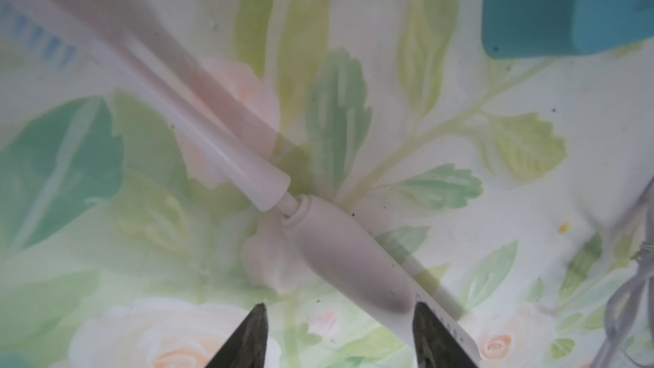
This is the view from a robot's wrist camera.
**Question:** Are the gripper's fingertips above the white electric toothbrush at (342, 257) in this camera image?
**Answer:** No.

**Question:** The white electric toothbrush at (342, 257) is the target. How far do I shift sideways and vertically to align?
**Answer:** The offset is 0.0 cm left and 2.7 cm up.

